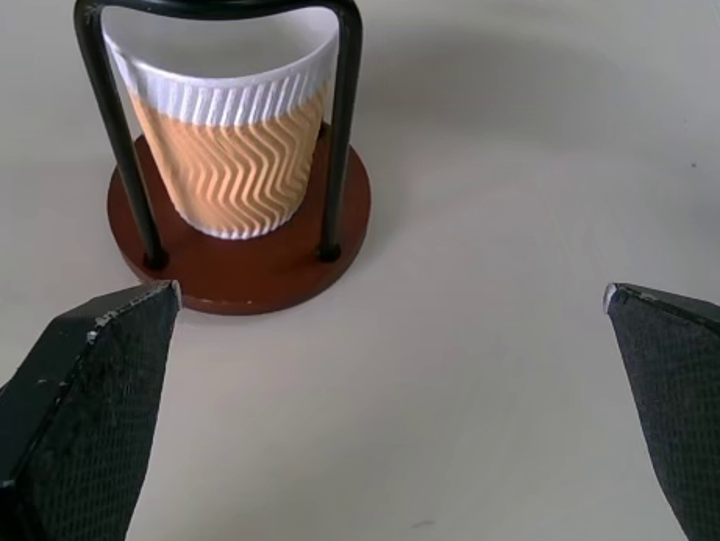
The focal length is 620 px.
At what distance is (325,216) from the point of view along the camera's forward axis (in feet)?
0.685

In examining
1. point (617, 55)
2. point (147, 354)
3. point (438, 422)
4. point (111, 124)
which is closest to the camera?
point (147, 354)

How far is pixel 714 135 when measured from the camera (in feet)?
0.979

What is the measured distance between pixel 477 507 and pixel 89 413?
0.494 ft

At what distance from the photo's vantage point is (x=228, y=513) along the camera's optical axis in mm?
176

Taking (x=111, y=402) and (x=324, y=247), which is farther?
(x=324, y=247)

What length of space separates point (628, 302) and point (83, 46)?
5.01 inches

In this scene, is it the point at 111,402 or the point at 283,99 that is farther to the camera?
the point at 283,99

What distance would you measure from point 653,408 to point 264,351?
0.455 ft

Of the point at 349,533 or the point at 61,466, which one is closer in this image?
the point at 61,466

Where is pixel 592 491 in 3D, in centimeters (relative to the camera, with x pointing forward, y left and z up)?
(19.6, -7.3, -6.9)

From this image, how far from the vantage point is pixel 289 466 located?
187 millimetres

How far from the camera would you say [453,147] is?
0.878 feet

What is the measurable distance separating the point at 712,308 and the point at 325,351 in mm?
141

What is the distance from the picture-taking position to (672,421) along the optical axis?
0.085 metres

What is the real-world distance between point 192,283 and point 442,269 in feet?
0.302

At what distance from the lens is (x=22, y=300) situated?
0.669 feet

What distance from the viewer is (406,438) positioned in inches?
7.81

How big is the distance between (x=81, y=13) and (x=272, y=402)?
124mm

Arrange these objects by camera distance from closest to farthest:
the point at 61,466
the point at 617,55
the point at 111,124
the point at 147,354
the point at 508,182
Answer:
the point at 61,466 < the point at 147,354 < the point at 111,124 < the point at 508,182 < the point at 617,55

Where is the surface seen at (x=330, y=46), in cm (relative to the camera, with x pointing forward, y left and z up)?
(16.5, 0.8, 6.1)

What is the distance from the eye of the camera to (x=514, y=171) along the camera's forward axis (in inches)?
10.49

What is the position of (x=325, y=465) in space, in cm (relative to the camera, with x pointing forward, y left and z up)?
(19.0, 1.1, -6.0)
